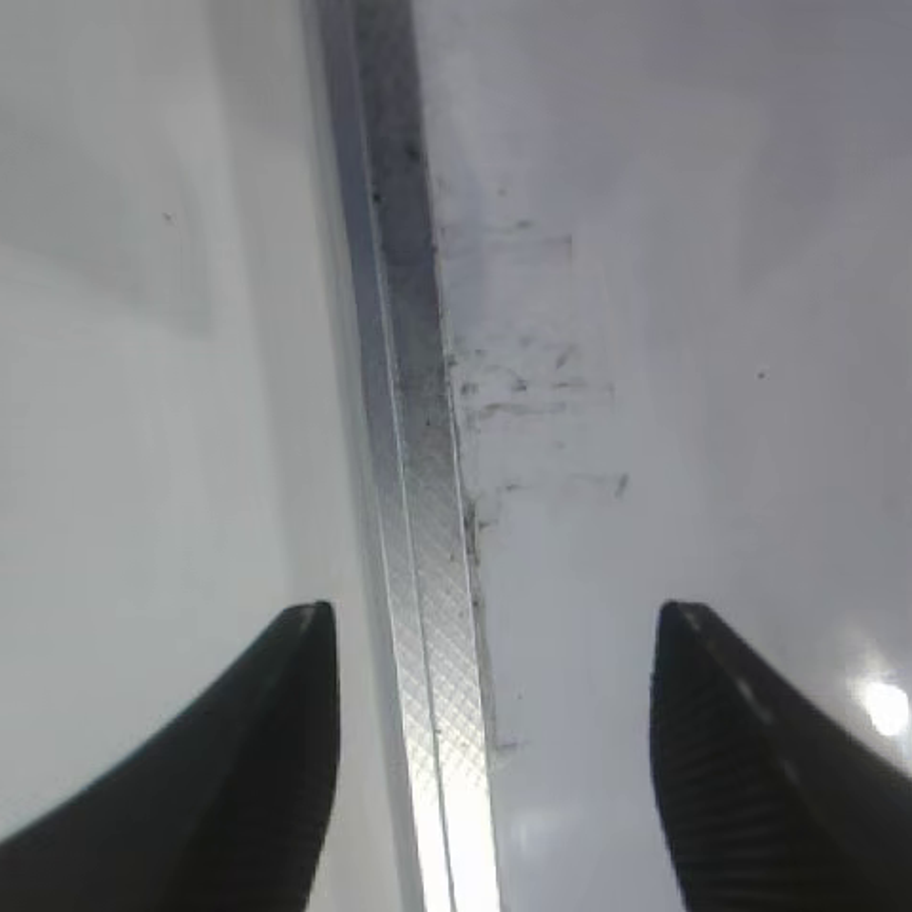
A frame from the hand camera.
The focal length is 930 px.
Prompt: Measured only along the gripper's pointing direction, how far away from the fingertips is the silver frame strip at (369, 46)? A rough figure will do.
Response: 3 inches.

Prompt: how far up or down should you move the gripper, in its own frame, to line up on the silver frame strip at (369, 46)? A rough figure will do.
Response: Up 3 inches.

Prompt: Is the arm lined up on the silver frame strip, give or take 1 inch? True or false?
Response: False.

